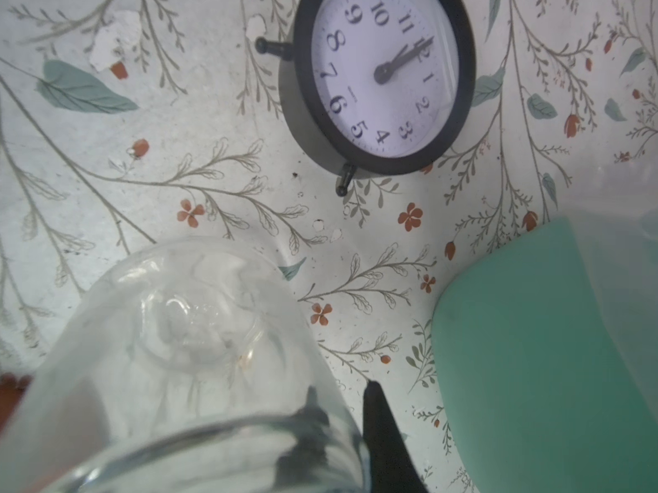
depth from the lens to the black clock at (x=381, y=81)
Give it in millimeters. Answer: 126
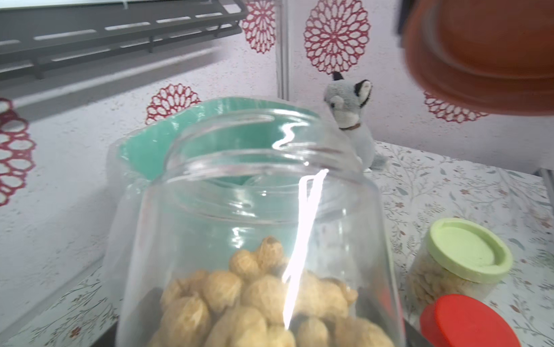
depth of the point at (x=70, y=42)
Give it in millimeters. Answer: 278
